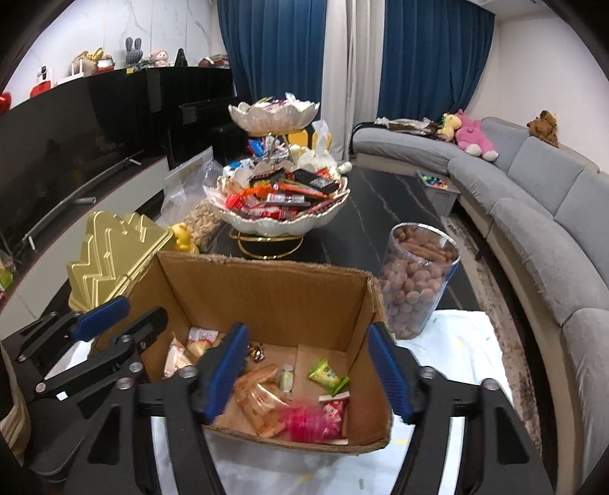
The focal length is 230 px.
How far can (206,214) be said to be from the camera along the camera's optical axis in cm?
54.0

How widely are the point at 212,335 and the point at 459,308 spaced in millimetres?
417

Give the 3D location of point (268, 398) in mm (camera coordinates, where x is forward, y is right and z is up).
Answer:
(216, -42, -144)

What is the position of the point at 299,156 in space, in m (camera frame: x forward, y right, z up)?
(0.763, -0.030, 0.368)

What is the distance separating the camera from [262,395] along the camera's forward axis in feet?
0.71

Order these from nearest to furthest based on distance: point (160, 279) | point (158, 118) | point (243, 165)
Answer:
point (160, 279) → point (243, 165) → point (158, 118)

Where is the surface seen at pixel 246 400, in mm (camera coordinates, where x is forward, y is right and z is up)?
(221, -68, -153)

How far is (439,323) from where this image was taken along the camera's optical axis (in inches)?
13.01

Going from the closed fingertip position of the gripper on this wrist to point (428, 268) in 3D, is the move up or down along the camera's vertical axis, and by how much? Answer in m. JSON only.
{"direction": "up", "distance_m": 0.030}

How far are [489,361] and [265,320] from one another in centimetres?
35.0

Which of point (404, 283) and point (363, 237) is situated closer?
point (404, 283)

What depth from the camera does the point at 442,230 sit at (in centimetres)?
56.3

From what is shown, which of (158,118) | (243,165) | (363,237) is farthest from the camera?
(158,118)

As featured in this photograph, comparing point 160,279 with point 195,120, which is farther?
point 195,120

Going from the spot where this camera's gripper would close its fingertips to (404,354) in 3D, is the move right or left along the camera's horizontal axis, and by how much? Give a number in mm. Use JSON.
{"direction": "right", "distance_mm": 40}

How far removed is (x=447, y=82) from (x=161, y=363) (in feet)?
9.51

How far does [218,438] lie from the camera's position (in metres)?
0.20

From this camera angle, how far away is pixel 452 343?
11.85 inches

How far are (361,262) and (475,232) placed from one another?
4.478 ft

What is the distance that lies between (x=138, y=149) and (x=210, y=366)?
191.8 centimetres

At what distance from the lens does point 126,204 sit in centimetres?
105.5

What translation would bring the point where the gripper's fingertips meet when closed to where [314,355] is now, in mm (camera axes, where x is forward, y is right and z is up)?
(159, 8, -85)

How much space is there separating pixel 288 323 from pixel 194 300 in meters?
0.12

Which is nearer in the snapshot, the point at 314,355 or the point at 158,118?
the point at 314,355

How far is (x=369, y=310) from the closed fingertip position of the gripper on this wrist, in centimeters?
9.0

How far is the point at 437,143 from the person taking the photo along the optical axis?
151.9 cm

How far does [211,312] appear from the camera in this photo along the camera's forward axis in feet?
0.90
